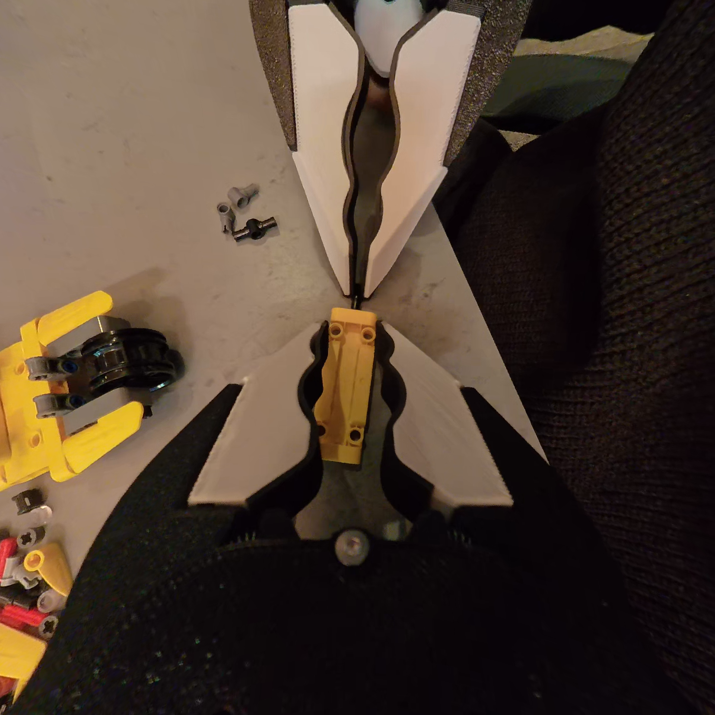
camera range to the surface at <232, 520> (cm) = 6.0
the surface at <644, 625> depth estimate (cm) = 12.7
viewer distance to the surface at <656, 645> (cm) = 12.4
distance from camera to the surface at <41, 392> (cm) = 12.4
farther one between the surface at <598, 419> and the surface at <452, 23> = surface at <598, 419>
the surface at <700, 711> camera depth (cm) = 11.5
